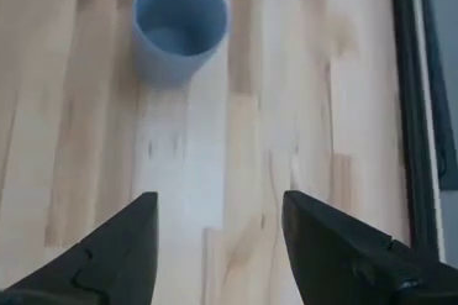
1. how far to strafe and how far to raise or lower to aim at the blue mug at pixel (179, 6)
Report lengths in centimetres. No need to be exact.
1 cm left, then 4 cm up
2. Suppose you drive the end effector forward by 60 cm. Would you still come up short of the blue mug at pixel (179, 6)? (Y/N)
N
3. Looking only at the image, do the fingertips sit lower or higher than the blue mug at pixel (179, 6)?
lower
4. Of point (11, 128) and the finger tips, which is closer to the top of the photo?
point (11, 128)
